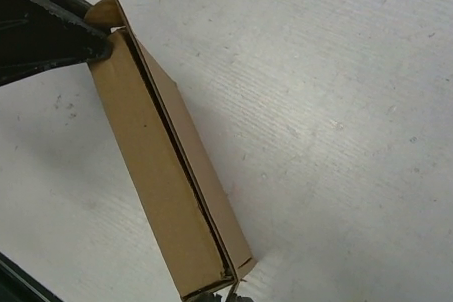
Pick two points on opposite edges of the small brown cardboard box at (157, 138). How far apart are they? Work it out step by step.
Physical span ≈ 13.4 cm
Edges: (99, 2), (221, 288)
Apparent span = √((221 - 99)² + (288 - 2)²) = 311 px
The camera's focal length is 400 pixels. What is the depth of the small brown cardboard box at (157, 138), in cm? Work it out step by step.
Distance = focal length × physical span / apparent span = 400 × 13.4 / 311 = 17.2 cm
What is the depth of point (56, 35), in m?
0.17
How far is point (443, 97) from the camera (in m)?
0.22
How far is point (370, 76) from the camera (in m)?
0.23
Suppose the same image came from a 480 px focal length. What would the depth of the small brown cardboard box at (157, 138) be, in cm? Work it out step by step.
Distance = focal length × physical span / apparent span = 480 × 13.4 / 311 = 20.7 cm
